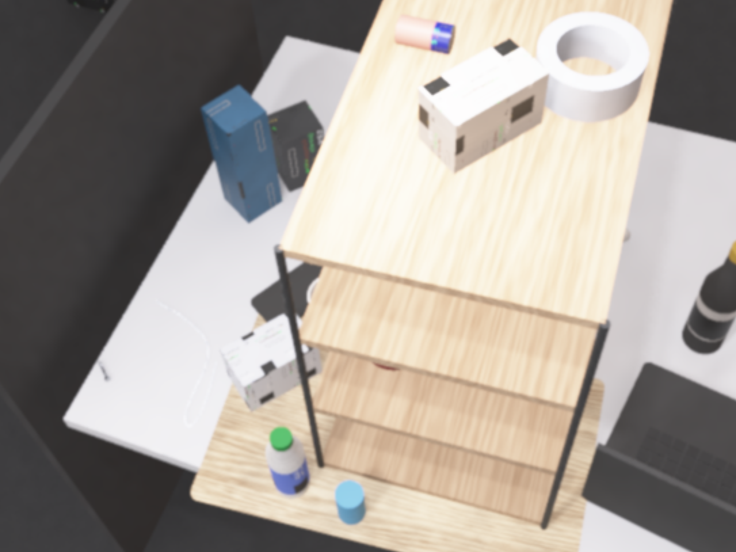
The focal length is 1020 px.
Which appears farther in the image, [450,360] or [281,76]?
[281,76]

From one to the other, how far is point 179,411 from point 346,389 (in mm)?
325

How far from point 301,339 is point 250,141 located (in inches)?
19.53

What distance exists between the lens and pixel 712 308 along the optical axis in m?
1.415

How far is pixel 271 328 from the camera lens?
1.468 m

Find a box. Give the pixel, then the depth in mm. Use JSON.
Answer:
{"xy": [481, 105], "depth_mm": 983}

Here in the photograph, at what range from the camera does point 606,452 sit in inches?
47.04

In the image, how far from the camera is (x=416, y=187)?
102.6 centimetres

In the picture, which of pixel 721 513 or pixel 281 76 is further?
pixel 281 76

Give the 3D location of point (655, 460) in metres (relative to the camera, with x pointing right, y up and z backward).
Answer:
(0.396, -0.254, -1.410)

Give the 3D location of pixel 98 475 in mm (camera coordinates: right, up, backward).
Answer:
(-487, -360, -1829)

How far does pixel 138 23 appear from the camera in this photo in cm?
152.4

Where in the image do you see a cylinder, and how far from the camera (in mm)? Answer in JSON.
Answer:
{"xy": [350, 502], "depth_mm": 1339}

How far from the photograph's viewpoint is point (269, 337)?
1461 mm

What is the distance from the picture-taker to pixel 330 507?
140.3 cm

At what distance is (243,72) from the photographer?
1948 mm

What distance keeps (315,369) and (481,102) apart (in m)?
0.628

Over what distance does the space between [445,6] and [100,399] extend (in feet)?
2.531
